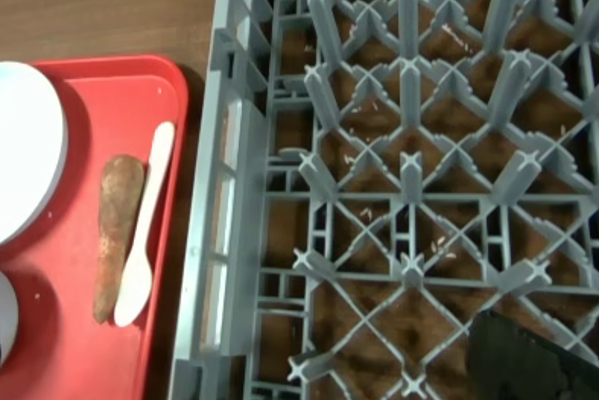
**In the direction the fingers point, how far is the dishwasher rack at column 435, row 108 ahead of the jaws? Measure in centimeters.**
Around 25 cm.

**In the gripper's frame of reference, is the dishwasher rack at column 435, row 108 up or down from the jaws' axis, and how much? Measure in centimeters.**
Down 4 cm.

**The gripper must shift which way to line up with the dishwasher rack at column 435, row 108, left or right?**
Right.

